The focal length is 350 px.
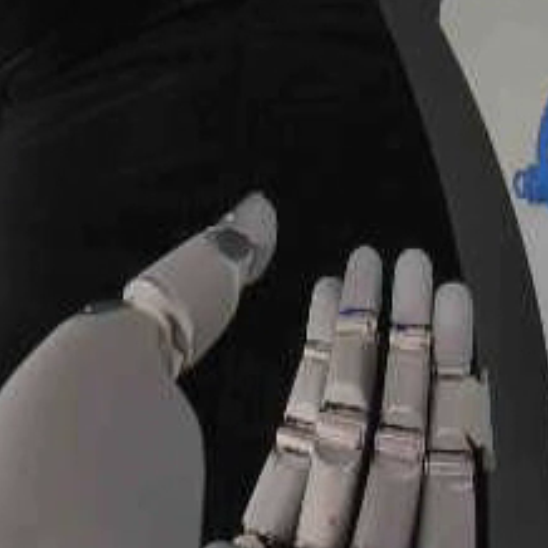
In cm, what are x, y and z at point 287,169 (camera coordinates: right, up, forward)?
(3.6, 20.7, 84.3)

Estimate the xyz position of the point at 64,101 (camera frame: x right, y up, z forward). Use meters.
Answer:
(-0.836, 0.611, 1.205)

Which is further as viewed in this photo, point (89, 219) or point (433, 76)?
point (89, 219)

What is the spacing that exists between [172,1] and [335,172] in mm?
996

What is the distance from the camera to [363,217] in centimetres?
75.5

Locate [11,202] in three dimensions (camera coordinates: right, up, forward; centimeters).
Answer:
(-100.8, 27.0, 108.8)

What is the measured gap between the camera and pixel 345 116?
0.86 metres

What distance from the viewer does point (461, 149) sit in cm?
37.3

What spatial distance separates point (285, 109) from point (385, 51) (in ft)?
1.09

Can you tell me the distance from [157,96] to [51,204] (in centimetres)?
46.4

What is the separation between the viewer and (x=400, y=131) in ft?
2.66

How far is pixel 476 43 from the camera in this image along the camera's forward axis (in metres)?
0.28

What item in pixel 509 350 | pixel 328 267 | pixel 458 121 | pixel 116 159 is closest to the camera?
pixel 509 350

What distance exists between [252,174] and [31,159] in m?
0.96

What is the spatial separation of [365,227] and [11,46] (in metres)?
1.72

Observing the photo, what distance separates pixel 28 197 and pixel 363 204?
1.14 meters

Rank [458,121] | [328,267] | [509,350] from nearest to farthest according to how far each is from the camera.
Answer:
1. [509,350]
2. [458,121]
3. [328,267]

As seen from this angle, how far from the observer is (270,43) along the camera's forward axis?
1022mm

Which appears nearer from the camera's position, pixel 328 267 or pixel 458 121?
pixel 458 121

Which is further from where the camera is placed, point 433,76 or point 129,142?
point 129,142

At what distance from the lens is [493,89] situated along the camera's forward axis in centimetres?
26.2

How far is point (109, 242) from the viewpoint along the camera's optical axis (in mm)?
897

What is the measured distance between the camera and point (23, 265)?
0.96m
